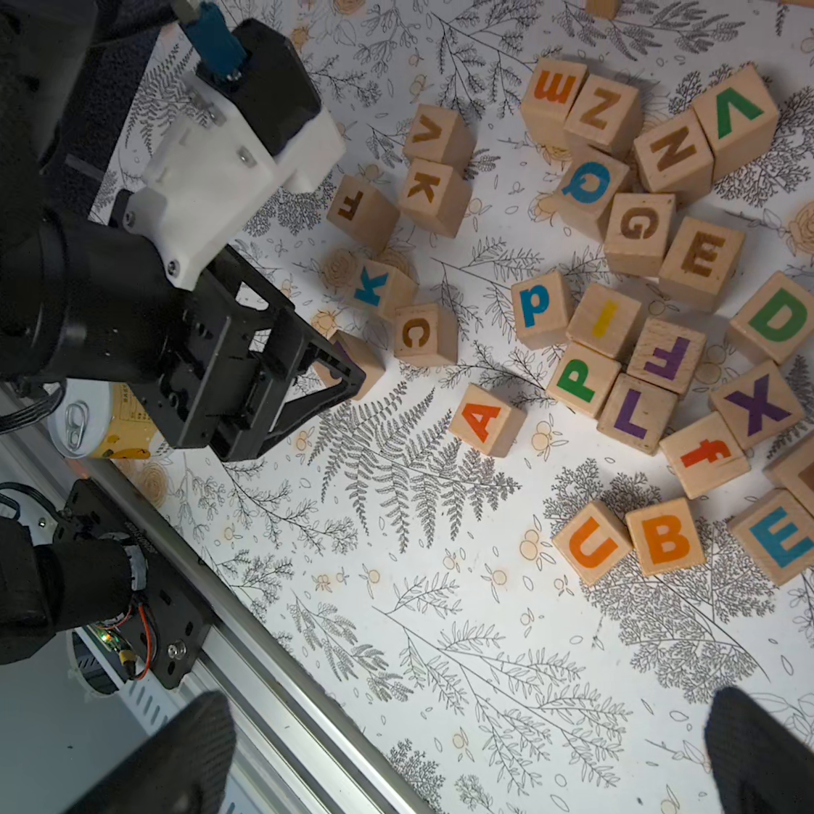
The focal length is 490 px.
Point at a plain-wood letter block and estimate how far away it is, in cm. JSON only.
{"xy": [778, 533], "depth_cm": 21.4}
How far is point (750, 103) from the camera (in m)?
0.230
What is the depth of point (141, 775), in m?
0.072
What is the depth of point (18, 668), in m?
0.475
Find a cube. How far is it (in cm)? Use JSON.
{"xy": [735, 110], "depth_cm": 23.3}
